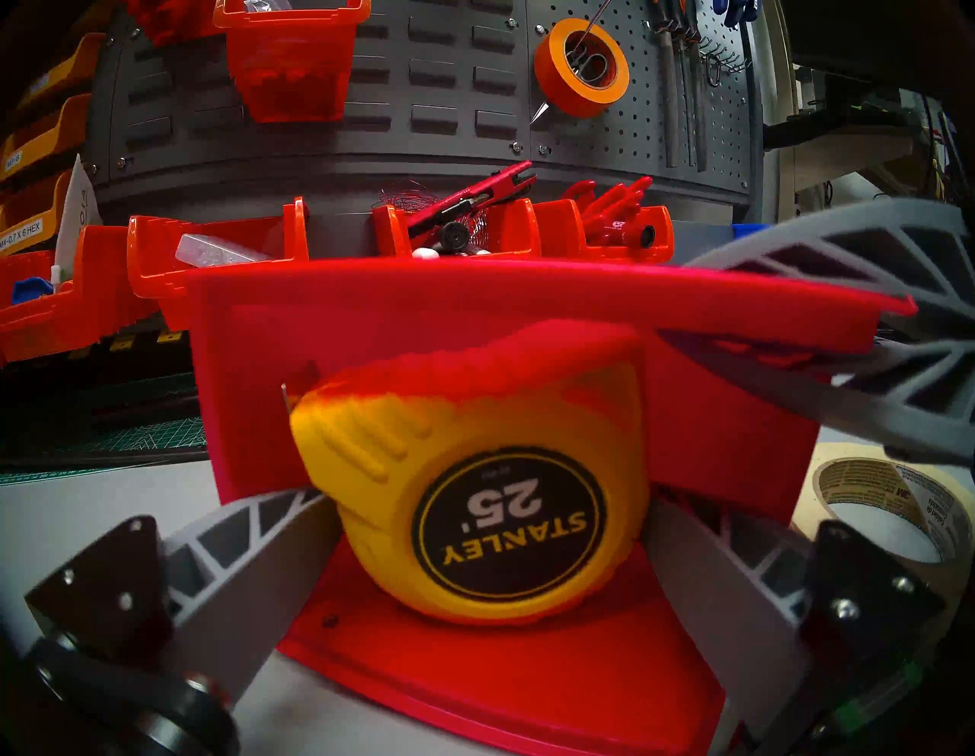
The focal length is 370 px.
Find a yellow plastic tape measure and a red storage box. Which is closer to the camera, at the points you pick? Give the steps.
Yellow plastic tape measure: pixel (485, 473), depth ≈ 7.3 cm
Red storage box: pixel (289, 59), depth ≈ 19.9 cm
Depths: 7.3 < 19.9
Answer: yellow plastic tape measure
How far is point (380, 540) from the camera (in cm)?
7.5
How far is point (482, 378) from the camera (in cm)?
7.1
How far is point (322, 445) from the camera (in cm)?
6.9
